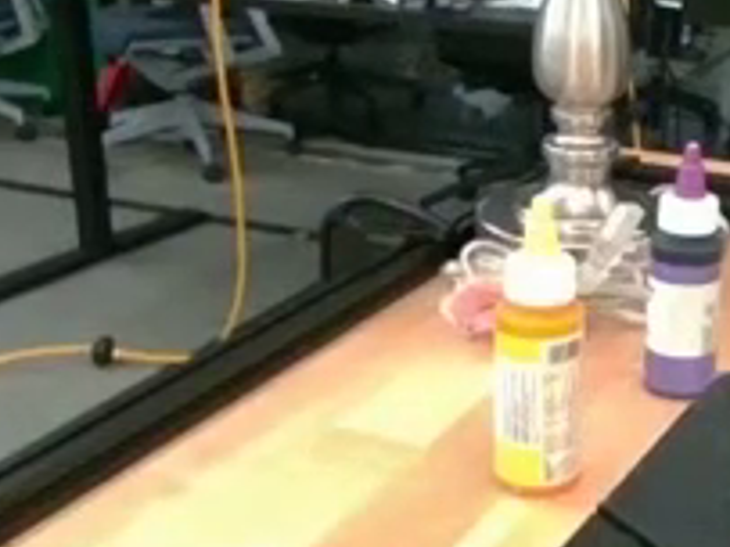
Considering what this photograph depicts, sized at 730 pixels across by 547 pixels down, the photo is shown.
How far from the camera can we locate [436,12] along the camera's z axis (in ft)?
6.064

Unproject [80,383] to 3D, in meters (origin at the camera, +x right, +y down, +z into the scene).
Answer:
(-0.457, 0.182, 2.160)

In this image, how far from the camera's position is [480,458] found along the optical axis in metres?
0.502

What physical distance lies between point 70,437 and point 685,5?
32.14 inches

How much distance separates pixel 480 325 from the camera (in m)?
0.610

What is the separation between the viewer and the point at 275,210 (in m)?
2.893

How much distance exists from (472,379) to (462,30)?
133.9 cm

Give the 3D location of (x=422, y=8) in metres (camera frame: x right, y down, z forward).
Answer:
(0.096, -0.419, 1.865)

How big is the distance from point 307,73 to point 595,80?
2.440 metres

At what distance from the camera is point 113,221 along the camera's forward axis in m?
2.852

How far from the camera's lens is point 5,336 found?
92.66 inches

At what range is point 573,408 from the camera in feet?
1.517

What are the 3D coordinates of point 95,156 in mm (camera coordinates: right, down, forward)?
(-518, -239, 2547)

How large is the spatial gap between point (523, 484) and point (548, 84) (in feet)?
0.942

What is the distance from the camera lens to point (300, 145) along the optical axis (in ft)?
10.496

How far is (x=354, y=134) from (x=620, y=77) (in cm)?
240.6

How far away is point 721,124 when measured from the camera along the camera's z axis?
2.201m
